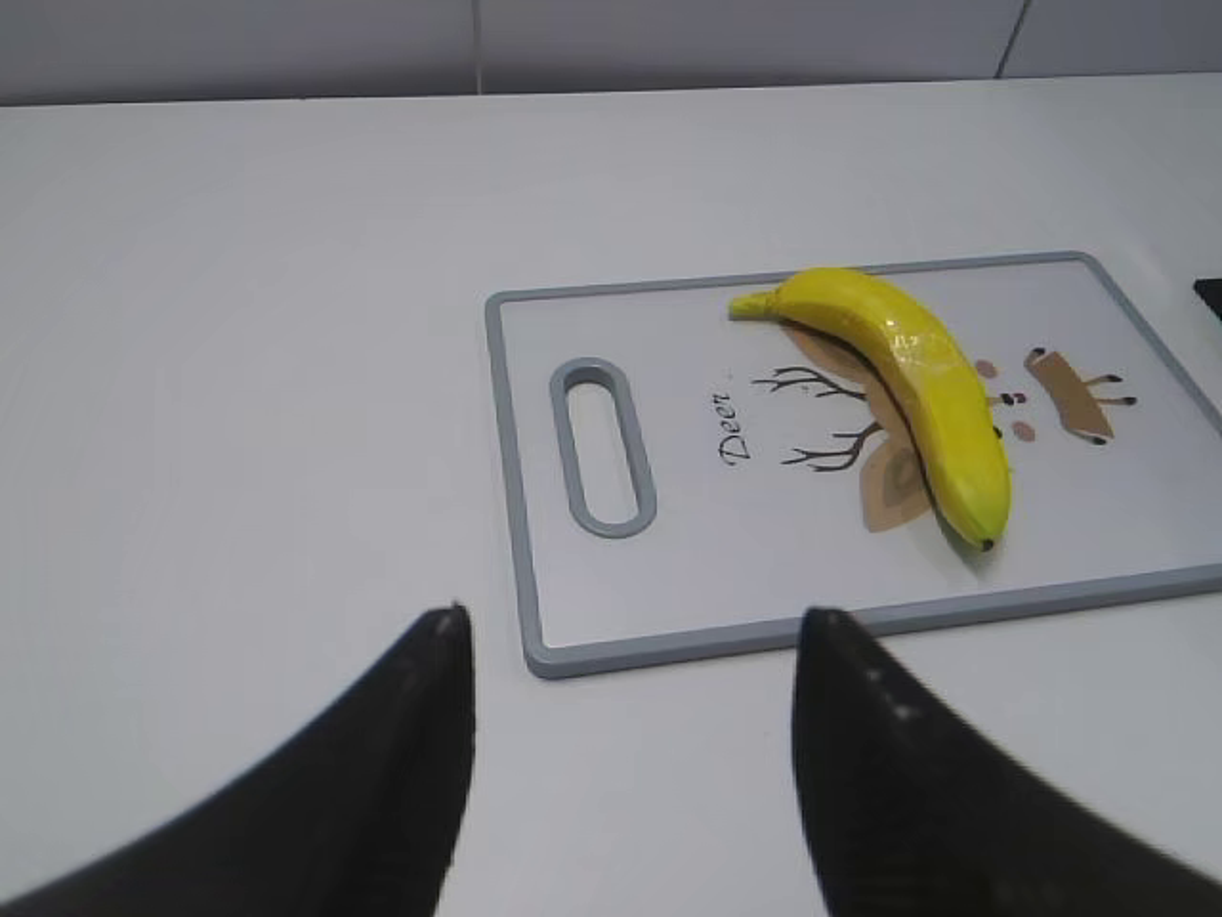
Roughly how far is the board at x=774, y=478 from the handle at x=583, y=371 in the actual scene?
It's about 11.2 centimeters.
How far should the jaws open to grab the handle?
Maybe 3.9 centimeters.
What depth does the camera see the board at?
Roughly 43.5 centimeters.
